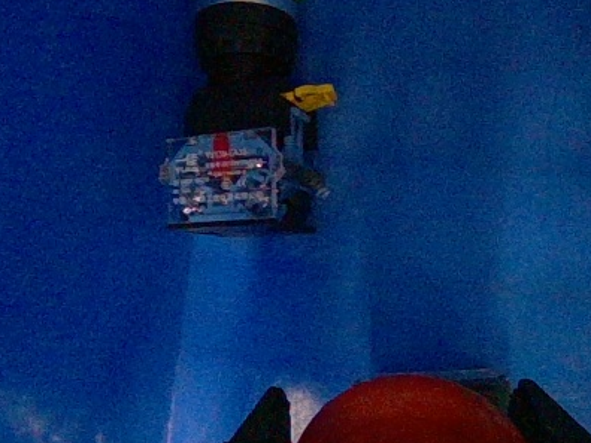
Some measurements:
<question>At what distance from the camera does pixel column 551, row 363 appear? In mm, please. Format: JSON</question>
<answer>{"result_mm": 152}</answer>
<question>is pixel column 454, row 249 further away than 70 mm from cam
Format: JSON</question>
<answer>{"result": true}</answer>
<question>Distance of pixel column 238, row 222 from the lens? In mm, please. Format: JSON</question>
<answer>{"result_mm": 159}</answer>
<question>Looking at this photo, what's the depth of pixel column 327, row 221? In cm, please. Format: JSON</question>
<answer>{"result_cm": 18.0}</answer>
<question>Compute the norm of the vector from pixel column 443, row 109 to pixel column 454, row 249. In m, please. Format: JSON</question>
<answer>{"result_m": 0.041}</answer>
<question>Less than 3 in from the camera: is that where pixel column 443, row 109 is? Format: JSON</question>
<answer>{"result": false}</answer>
